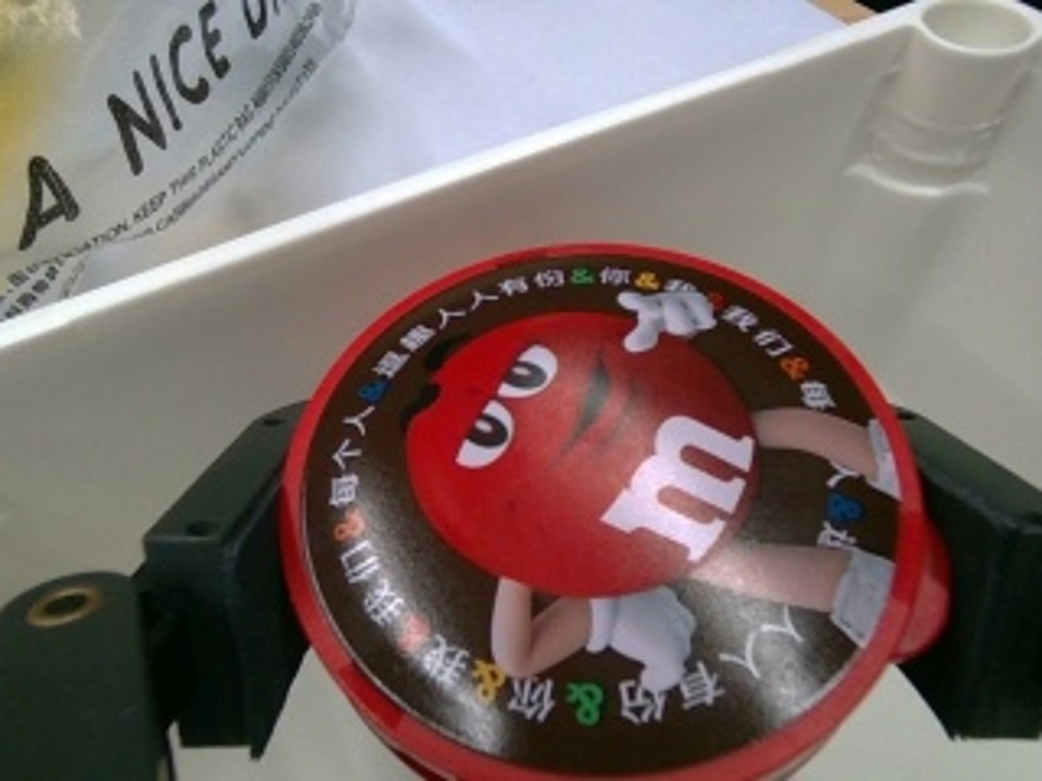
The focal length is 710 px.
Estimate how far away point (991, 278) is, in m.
0.127
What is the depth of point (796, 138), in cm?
11.6
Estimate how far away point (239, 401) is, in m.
0.101
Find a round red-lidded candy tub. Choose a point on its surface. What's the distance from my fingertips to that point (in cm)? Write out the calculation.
Where the fingertips would meet: at (572, 431), depth ≈ 11.2 cm
Round red-lidded candy tub: at (610, 502), depth ≈ 6.4 cm
Forward = object depth - fingertip depth = 6.4 - 11.2 = -4.8 cm
Right of the fingertips ≈ 0.0 cm
Down from the fingertips ≈ 0.4 cm
Total distance = √(forward² + right² + down²) = √((-4.8)² + 0.0² + 0.4²) = 4.8 cm
